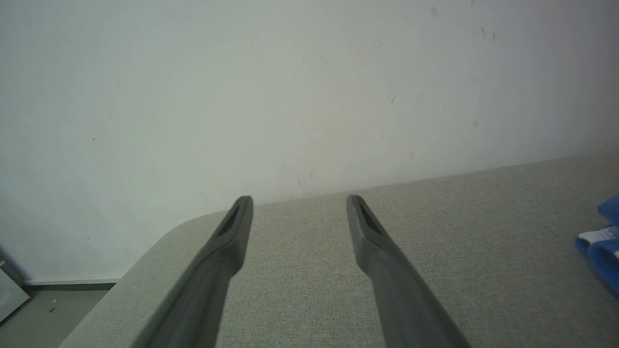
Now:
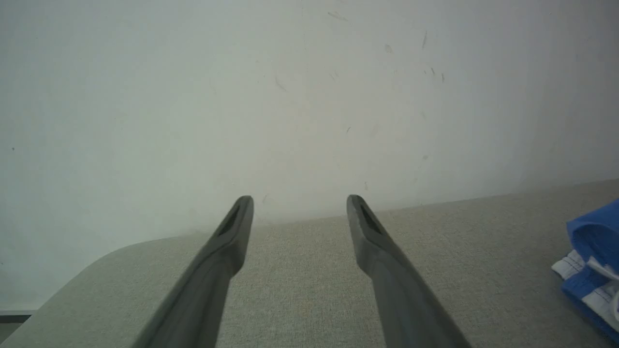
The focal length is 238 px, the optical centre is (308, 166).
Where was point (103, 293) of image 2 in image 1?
[182, 253]
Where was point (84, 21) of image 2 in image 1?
[147, 17]
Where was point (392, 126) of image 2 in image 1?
[439, 93]
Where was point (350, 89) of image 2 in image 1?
[394, 57]
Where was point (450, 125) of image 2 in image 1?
[503, 88]
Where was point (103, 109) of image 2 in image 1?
[168, 96]
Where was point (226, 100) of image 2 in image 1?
[274, 79]
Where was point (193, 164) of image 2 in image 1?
[246, 142]
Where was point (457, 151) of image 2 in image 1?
[510, 115]
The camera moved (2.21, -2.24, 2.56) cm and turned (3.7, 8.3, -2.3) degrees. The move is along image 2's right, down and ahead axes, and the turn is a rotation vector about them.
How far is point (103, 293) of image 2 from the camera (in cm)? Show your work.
Match in image 1: (182, 253)
Lens distortion: too large to triangulate
Estimated depth ≈ 33.6 cm
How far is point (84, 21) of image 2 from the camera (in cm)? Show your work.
Match in image 1: (147, 17)
Lens distortion: too large to triangulate
Estimated depth ≈ 35.6 cm
